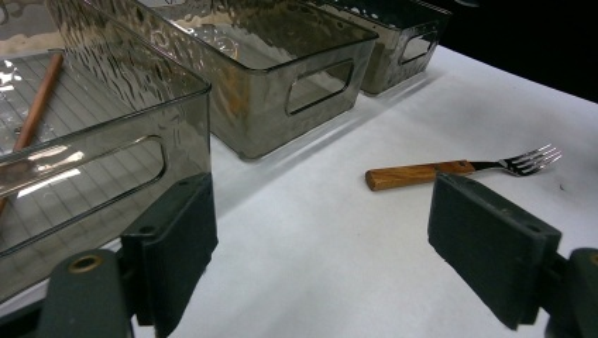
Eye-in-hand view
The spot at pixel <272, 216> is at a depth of 20.4 centimeters.
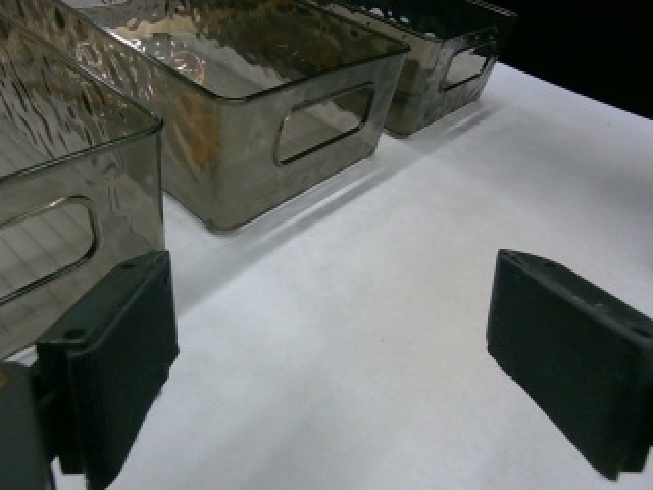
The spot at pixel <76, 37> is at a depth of 23.3 centimeters.
